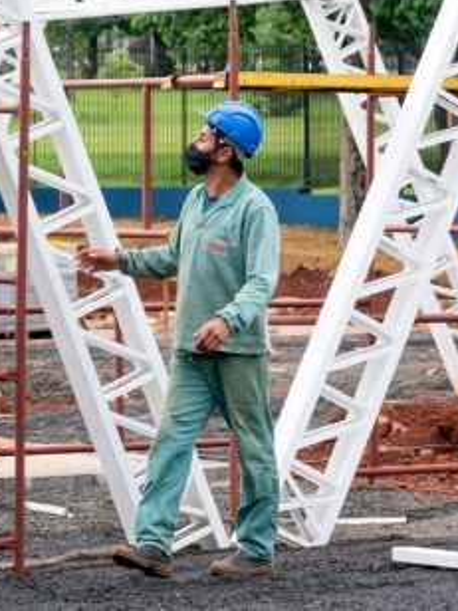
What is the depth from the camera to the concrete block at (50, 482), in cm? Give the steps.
Edge pixels: (26, 485), (73, 479)
Physical span across the view: about 30.4 cm
Apparent span = sqrt((73 - 26)^2 + (485 - 479)^2) = 47 px
Focal length: about 2070 px
Depth = focal length * physical span / apparent span = 2070 * 30.4 / 47 = 1338.9 cm
